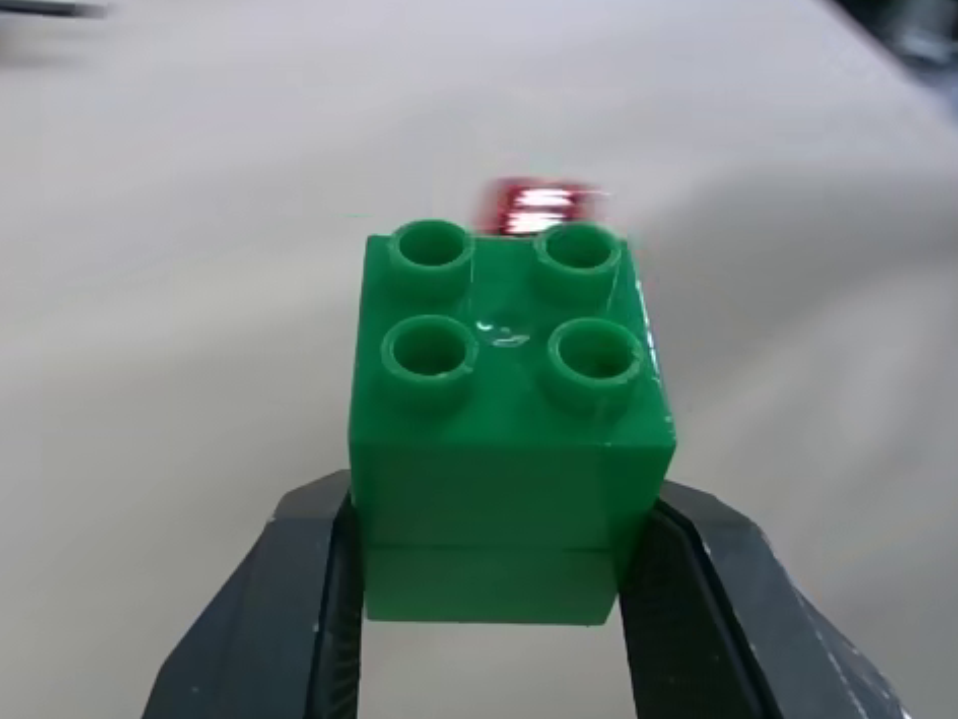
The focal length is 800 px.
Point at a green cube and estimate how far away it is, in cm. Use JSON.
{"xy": [516, 433], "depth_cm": 8.0}
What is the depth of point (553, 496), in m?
0.085
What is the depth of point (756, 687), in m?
0.063
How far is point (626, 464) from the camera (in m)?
0.081
